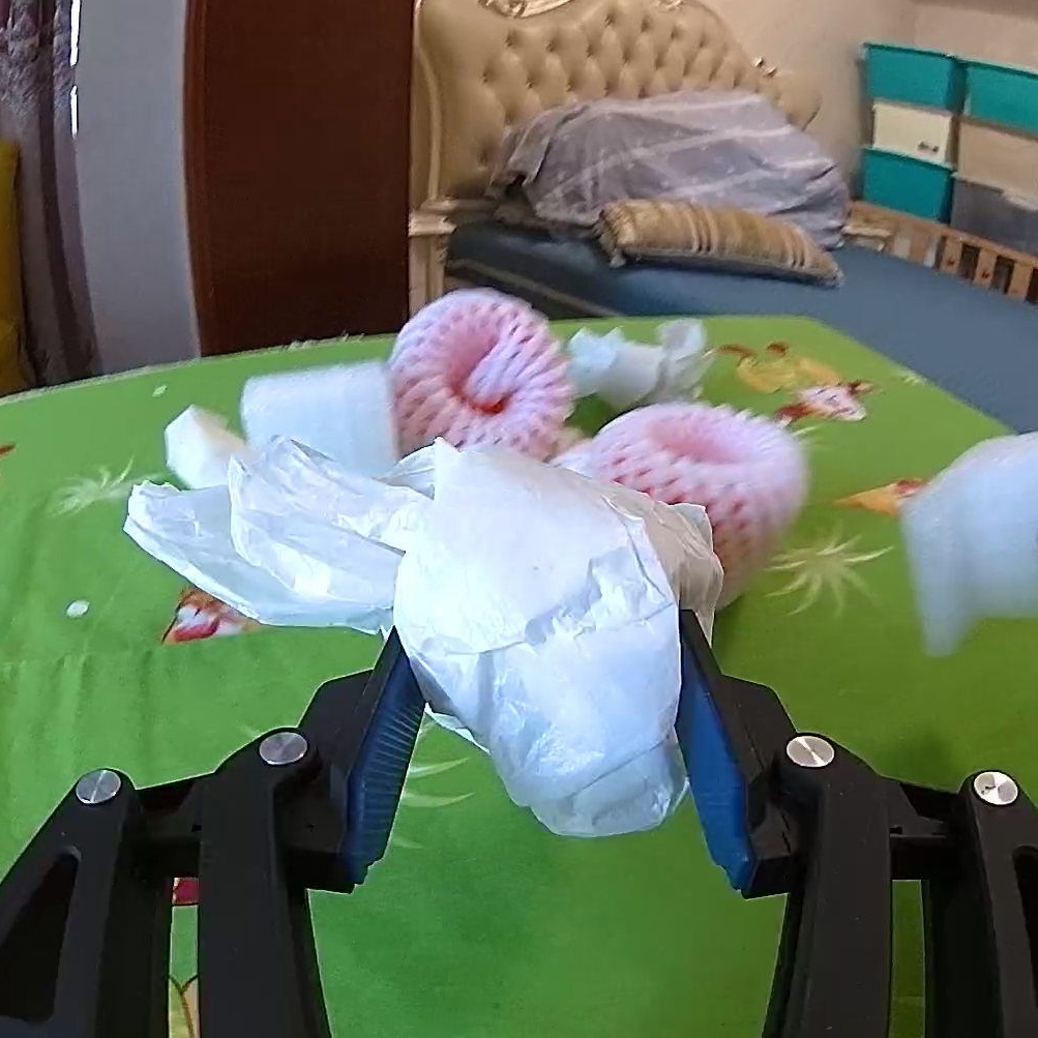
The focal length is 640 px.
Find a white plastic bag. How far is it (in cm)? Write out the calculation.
Location: (544, 585)
Endpoints: (394, 618), (679, 668)
Apparent size = sqrt((679 - 394)^2 + (668 - 618)^2) = 289 px
True size: about 4.8 cm
Distance = focal length * true size / apparent size = 640 * 4.8 / 289 = 10.6 cm
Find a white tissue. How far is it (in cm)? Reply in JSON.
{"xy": [337, 412], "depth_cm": 21.3}
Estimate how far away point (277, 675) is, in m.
0.201
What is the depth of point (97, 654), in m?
0.195
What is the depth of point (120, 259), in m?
1.169
